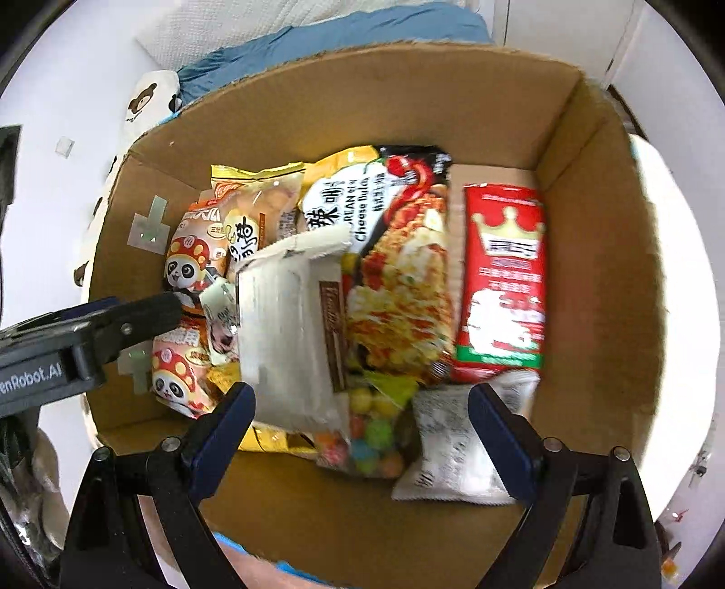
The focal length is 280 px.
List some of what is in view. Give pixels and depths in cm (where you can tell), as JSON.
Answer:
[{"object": "cardboard box", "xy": [602, 281]}, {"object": "white packet", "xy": [290, 335], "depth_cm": 14.2}]

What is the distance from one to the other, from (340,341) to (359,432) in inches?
2.50

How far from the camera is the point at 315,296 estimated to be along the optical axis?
0.147m

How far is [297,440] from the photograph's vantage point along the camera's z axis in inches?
7.52

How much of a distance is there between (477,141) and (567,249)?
0.099 metres

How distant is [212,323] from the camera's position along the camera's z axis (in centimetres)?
19.8

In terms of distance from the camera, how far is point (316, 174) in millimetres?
202

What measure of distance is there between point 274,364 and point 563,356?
177 mm

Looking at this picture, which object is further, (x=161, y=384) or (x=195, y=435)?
(x=161, y=384)

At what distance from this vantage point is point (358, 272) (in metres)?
0.170

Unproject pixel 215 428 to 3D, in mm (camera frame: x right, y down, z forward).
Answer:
(-45, 38, 73)

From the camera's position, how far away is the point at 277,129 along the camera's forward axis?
0.172m

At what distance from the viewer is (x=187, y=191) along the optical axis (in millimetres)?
241

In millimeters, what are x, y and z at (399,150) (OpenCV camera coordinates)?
(29, -115, 185)

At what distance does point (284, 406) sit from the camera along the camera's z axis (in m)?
0.147

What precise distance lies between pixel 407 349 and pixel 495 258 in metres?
0.089

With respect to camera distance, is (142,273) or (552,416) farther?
(142,273)

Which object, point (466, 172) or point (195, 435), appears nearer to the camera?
point (195, 435)
